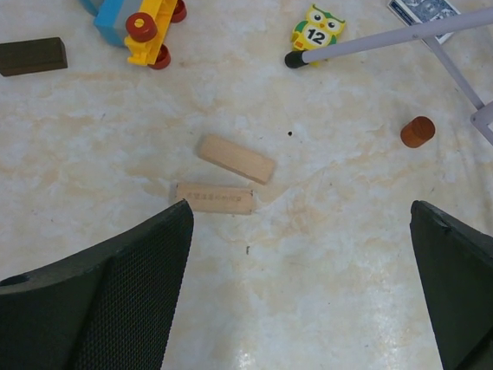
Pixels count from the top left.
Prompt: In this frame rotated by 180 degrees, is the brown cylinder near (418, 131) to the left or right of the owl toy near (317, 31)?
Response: left

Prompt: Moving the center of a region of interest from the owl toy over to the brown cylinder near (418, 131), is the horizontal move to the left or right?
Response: right

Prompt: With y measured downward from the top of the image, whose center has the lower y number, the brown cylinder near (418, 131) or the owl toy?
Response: the owl toy

